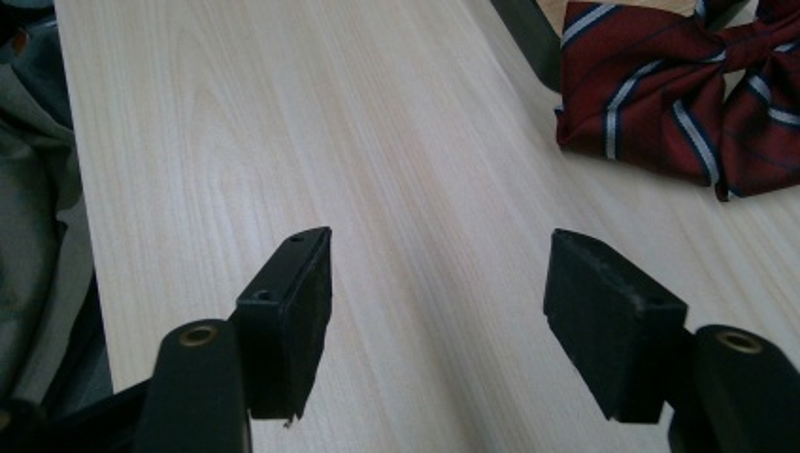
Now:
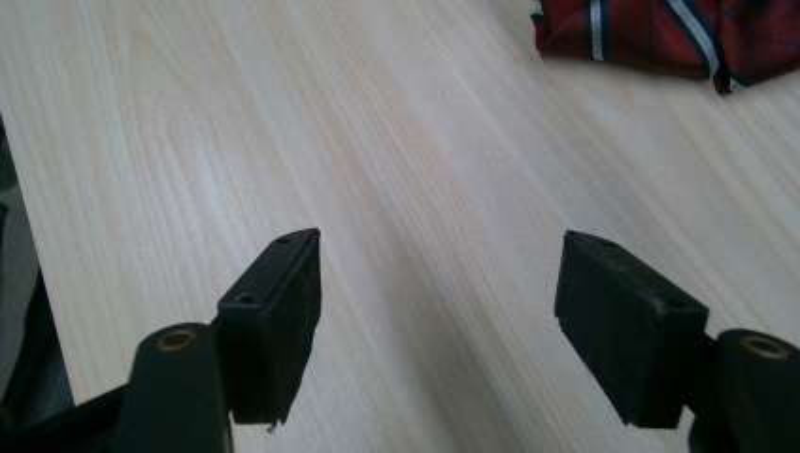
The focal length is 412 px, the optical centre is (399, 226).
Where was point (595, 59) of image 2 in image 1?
[608, 157]
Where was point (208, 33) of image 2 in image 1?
[265, 93]
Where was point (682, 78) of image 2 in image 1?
[686, 181]
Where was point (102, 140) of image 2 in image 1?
[164, 181]
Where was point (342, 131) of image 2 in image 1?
[375, 197]
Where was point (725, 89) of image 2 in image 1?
[724, 198]
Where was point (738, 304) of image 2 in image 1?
hidden
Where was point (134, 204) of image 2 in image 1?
[187, 243]
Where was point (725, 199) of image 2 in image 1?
[715, 299]
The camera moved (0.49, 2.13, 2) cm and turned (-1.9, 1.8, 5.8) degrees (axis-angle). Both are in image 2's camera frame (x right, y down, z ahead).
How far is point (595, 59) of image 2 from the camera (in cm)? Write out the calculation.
In image 1: (608, 157)
Lens distortion: small
With the camera's turn undone = (608, 157) rotated by (1.9, -1.8, -5.8) degrees = (585, 124)
Shift in y = 124 - 59 = 65 px
Pixels from centre = 124 - 226 = -102 px
Depth = (focal length * move down - pixels from centre * move ahead) / shift = (412 * 2.13 - (-102) * 2) / 65 = (877.56 - (-204)) / 65 = 1081.56 / 65 = 16.6 cm
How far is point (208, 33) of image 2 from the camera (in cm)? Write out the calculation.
In image 1: (265, 93)
Lens distortion: small
With the camera's turn undone = (265, 93) rotated by (1.9, -1.8, -5.8) degrees = (235, 91)
Shift in y = 91 - 33 = 58 px
Pixels from centre = 91 - 226 = -135 px
Depth = (focal length * move down - pixels from centre * move ahead) / shift = (412 * 2.13 - (-135) * 2) / 58 = (877.56 - (-270)) / 58 = 1147.56 / 58 = 19.8 cm
